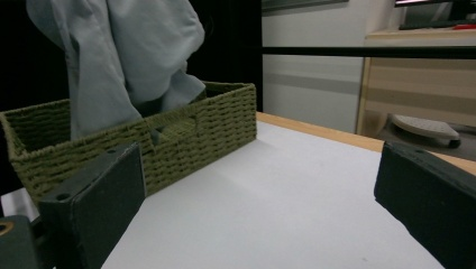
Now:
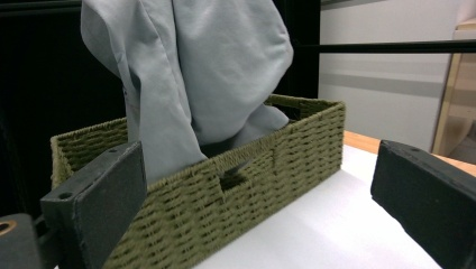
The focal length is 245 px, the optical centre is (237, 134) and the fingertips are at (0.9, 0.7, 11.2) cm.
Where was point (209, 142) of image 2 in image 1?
[141, 101]
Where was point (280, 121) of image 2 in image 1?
[198, 87]
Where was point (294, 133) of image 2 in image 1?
[212, 105]
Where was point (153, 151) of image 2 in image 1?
[91, 100]
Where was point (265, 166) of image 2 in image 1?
[188, 128]
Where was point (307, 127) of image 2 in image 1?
[222, 101]
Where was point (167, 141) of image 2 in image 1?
[102, 91]
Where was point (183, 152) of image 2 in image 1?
[117, 102]
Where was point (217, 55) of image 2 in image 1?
[141, 30]
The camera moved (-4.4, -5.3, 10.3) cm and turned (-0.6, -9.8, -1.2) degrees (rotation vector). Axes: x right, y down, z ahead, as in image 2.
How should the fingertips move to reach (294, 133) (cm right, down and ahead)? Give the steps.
Same point in image 1: (212, 105)
Lens distortion: small
Corrected for the turn = (212, 105) rotated by (0.6, 9.8, 1.2) degrees = (255, 102)
Disparity in x = 255 - 294 = -39 px
Pixels from centre = 255 - 237 = 18 px
Depth = (focal length × move right - pixels from centre × move ahead) / disparity = (245 × (-4.4) - 18 × 10.3) / (-39) = (-1078 - 185.4) / (-39) = -1263.4 / (-39) = 32.4 cm
Right of the camera = (x - centre x) × depth / focal length = (294 - 237) × 32.4 / 245 = 7.5 cm
Down from the camera = (y - centre y) × depth / focal length = (133 - 134) × 32.4 / 245 = -0.1 cm
From the fingertips = (right, down, depth) - fingertips = (7.5, -0.1, 32.4) - (0.9, 0.7, 11.2) = (6.6, -0.8, 21.2) cm
Would closing now pinch that exact spot? no
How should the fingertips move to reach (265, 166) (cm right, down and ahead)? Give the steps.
Same point in image 1: (188, 128)
Lens distortion: small
Corrected for the turn = (188, 128) rotated by (0.6, 9.8, 1.2) degrees = (231, 125)
Disparity in y = 125 - 166 = -41 px
Pixels from centre = 125 - 134 = -9 px
Depth = (focal length × move down - pixels from centre × move ahead) / disparity = (245 × (-5.3) - (-9) × 10.3) / (-41) = (-1298.5 - (-92.7)) / (-41) = -1205.8 / (-41) = 29.4 cm
Right of the camera = (x - centre x) × depth / focal length = (265 - 237) × 29.4 / 245 = 3.4 cm
Down from the camera = (y - centre y) × depth / focal length = (166 - 134) × 29.4 / 245 = 3.8 cm
From the fingertips = (right, down, depth) - fingertips = (3.4, 3.8, 29.4) - (0.9, 0.7, 11.2) = (2.5, 3.1, 18.2) cm
Would closing now pinch that exact spot? no
